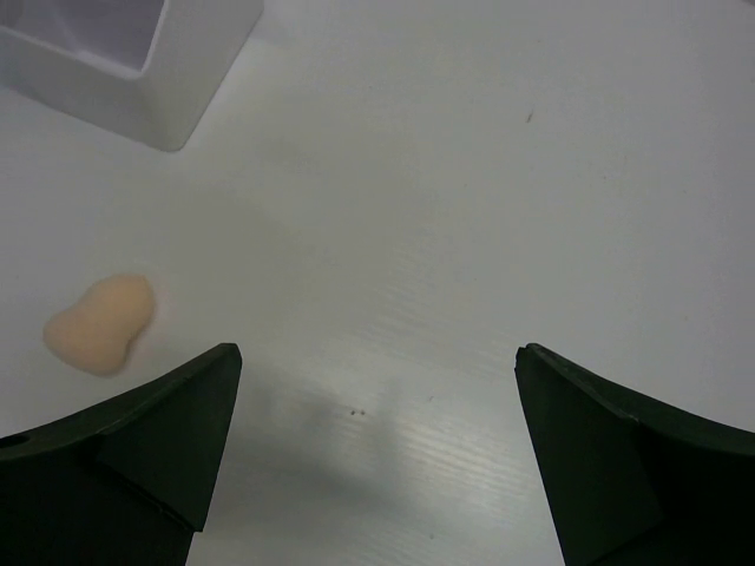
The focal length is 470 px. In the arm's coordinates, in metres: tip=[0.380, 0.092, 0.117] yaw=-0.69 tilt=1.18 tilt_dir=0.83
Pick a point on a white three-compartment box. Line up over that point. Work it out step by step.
White three-compartment box: at (139, 76)
Where the gripper would land: (353, 395)
Error right in the image ≈ -0.114 m
Error up in the image ≈ 0.149 m
Image right, in the arm's axes = (cos(yaw), sin(yaw)) = (cos(-0.69), sin(-0.69)) = (0.771, -0.637)
Image up, in the arm's axes = (-sin(yaw), cos(yaw)) = (0.637, 0.771)
Move = error right * image right + error up * image up = -0.114 * (0.771, -0.637) + 0.149 * (0.637, 0.771) = (0.007, 0.187) m
Goal = tip + move = (0.380, 0.092) + (0.007, 0.187) = (0.387, 0.279) m
Length of the move = sqrt(0.007^2 + 0.187^2) = 0.187 m
Lined up to begin with (within 0.02 m)? 0.187 >= 0.02, so no
